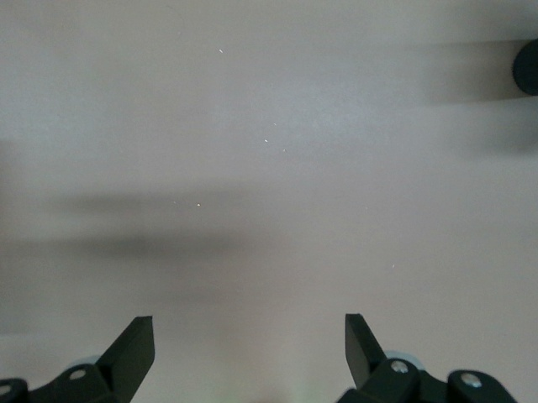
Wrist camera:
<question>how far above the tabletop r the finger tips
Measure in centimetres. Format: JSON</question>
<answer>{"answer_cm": 44.6}</answer>
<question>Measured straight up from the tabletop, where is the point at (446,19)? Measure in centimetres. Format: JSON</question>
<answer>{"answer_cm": 0.0}</answer>
